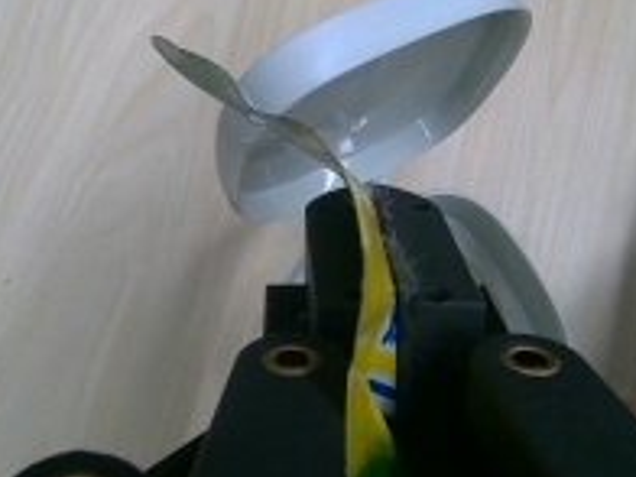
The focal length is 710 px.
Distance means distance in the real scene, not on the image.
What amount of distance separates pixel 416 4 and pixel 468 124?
0.204 metres

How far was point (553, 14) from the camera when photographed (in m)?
0.355

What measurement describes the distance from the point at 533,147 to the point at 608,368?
0.105 metres

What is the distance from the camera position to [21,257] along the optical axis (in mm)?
286

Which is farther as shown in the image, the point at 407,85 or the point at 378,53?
the point at 407,85

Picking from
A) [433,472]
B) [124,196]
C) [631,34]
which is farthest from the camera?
[631,34]

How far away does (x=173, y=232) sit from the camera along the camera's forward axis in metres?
0.298

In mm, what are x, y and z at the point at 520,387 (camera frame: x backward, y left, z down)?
(-69, -20, 14)

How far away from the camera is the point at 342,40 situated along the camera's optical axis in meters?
0.132

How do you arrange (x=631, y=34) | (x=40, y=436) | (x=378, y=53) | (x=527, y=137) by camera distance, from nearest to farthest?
(x=378, y=53) → (x=40, y=436) → (x=527, y=137) → (x=631, y=34)

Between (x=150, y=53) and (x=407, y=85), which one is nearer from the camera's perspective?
(x=407, y=85)

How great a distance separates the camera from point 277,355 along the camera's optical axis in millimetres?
75

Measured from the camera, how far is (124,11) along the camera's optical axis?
1.051 ft

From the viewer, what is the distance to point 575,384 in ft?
0.227

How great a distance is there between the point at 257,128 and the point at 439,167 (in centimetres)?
20.4

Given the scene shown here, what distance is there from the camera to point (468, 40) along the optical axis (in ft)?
0.531

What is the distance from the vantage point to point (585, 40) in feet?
1.159

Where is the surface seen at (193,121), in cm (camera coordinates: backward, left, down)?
(-31.2, 5.6, -5.2)

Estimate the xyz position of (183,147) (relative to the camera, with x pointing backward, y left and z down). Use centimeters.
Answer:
(-30.8, 5.9, -4.0)

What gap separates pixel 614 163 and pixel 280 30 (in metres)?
0.172

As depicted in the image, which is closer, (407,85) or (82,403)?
(407,85)

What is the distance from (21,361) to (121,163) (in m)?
0.090

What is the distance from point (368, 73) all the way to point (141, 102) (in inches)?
7.16
